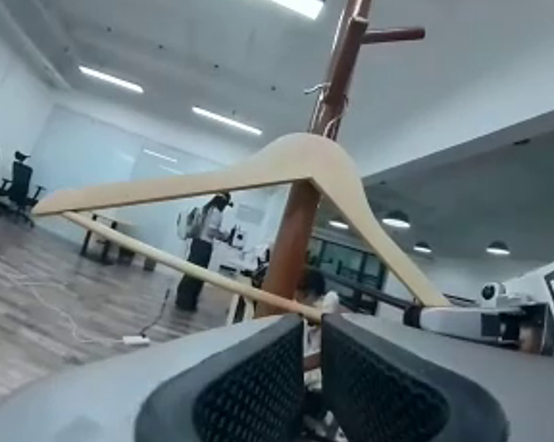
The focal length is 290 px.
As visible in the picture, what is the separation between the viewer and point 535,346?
0.21 m

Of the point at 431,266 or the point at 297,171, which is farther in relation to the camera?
the point at 431,266

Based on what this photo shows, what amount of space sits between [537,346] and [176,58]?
555.8 centimetres

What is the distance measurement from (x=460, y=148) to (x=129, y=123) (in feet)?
18.02

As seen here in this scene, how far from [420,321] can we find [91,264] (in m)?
4.65

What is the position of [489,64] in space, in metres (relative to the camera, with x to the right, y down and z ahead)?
(1.522, -1.085, 1.564)

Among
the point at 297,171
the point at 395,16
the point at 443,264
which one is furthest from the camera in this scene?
the point at 443,264

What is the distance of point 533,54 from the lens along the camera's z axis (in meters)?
1.19

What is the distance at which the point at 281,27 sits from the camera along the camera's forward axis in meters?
3.05

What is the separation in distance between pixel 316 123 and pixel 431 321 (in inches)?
9.16

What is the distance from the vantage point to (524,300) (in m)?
0.24

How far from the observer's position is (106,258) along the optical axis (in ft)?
14.57

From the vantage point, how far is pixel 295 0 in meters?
1.70

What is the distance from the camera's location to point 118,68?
503.8 centimetres

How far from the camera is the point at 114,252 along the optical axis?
4.77m

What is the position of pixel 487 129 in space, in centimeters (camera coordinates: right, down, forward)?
(136.5, -55.8, 153.8)

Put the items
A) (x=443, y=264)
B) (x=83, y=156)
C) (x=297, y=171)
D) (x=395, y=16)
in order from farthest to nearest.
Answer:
(x=443, y=264), (x=83, y=156), (x=395, y=16), (x=297, y=171)

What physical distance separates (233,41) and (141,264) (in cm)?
399.2

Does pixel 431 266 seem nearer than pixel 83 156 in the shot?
No

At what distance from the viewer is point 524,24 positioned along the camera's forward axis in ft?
4.12

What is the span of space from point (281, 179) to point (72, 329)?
2.56 m

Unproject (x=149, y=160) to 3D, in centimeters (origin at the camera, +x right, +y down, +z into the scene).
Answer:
(-242.9, -108.7, 522.1)
